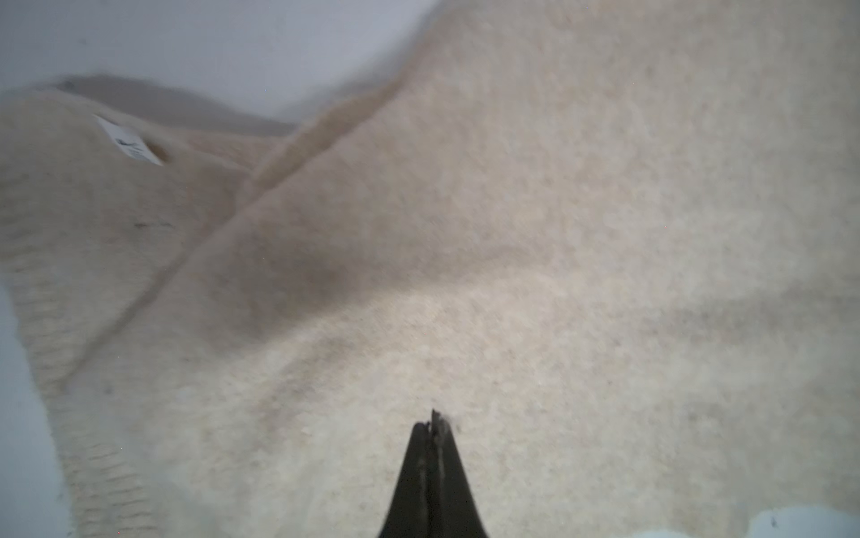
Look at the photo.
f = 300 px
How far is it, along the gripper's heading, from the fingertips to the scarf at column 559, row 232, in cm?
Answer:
9.1 cm
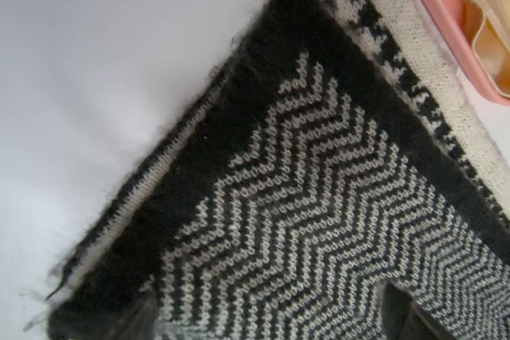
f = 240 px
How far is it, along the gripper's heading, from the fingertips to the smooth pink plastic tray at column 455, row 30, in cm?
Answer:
7.6 cm
